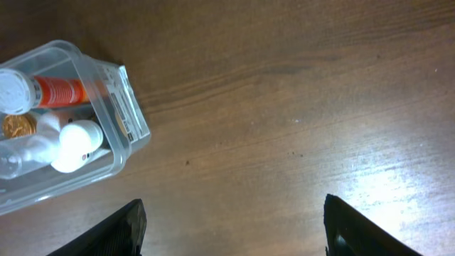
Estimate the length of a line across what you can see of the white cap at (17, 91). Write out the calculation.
True size ≈ 3.3 cm
Edge pixels: (17, 70), (17, 114)
Size in pixels = 114 - 70 = 44 px
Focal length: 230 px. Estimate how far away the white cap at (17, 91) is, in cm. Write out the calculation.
Distance = focal length * true size / size in pixels = 230 * 3.3 / 44 = 17.2 cm
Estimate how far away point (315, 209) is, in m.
0.311
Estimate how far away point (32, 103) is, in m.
0.177
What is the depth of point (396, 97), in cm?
27.5
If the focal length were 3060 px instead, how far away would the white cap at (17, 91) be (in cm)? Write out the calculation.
Distance = focal length * true size / size in pixels = 3060 * 3.3 / 44 = 229.5 cm
